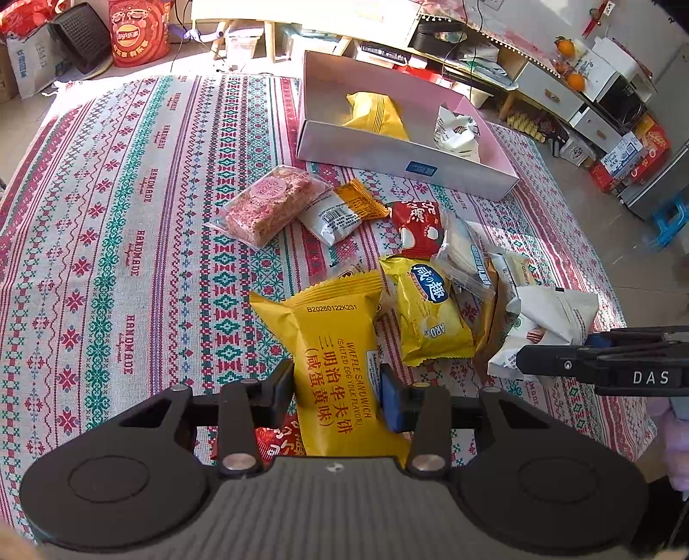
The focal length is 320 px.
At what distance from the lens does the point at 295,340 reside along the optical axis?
13.4 centimetres

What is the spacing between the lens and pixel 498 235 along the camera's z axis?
12.30 inches

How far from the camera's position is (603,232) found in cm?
122.8

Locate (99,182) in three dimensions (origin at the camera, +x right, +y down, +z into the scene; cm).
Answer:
(-20.8, -9.9, 21.4)

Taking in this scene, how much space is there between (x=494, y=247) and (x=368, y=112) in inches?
7.23

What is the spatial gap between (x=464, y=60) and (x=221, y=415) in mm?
1379

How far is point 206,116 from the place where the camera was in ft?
0.93

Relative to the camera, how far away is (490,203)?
1.105 feet

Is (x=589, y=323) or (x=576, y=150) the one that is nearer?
(x=589, y=323)

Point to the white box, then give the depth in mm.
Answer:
[405, 157], 280 mm

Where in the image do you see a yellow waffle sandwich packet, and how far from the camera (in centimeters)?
(327, 327), 13.6 centimeters

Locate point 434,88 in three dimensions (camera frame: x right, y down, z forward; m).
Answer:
(0.144, -0.299, 0.381)

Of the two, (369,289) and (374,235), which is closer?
(369,289)

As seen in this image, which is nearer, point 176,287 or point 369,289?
point 369,289

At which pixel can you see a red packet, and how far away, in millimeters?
[280, 439], 170 millimeters

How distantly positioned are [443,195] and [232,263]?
0.22 metres

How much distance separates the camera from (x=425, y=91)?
1.265 ft

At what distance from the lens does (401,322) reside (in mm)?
208

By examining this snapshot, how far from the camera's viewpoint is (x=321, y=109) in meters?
0.33

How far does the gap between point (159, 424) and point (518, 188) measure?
47.1 centimetres
